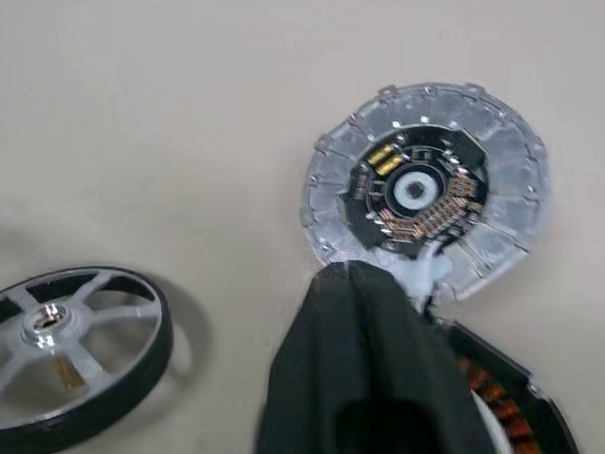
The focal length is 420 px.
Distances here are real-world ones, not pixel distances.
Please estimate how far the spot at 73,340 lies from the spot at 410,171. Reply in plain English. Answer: It's about 14.3 cm.
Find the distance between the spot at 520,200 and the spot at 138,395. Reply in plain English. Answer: Roughly 14.8 cm in a straight line.
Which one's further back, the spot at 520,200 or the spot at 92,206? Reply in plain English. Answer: It would be the spot at 92,206.
